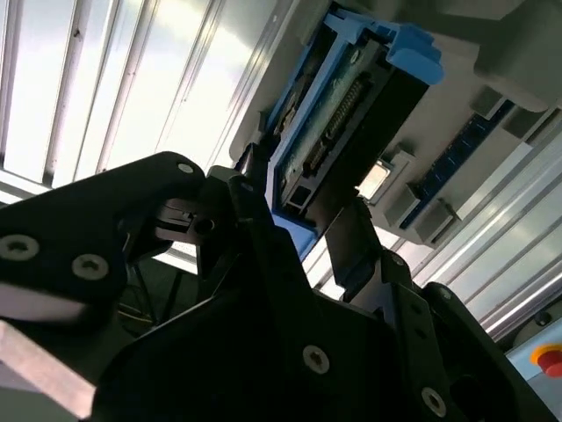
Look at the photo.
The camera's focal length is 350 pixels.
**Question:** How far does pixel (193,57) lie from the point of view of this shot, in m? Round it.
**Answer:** 0.25

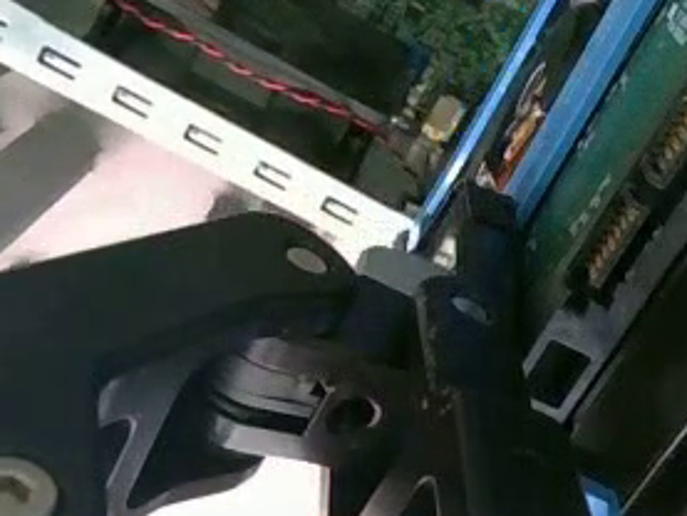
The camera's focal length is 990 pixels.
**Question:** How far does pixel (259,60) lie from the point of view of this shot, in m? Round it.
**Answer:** 0.30

